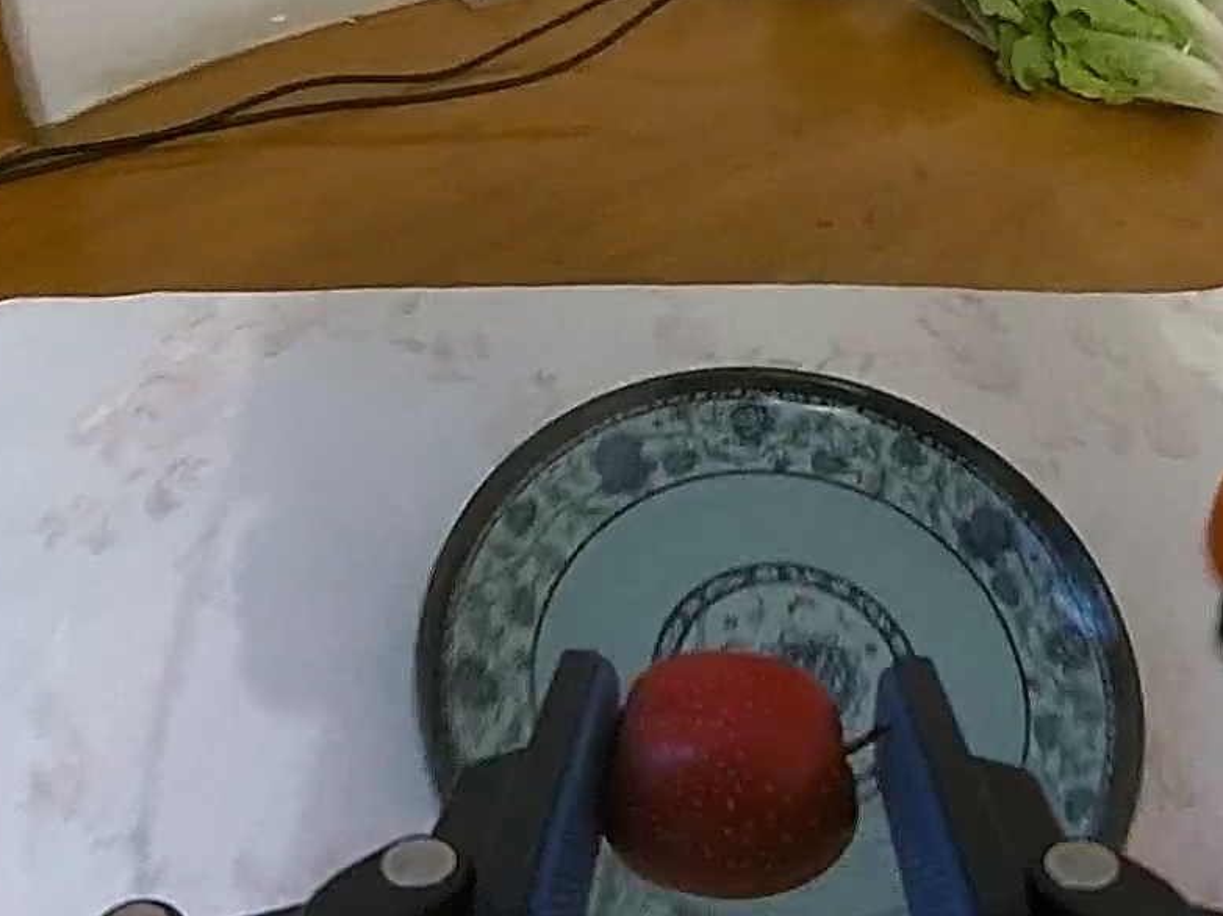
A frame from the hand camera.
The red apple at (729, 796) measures 2.8 cm across.
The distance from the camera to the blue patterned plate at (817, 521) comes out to 25.8 cm.
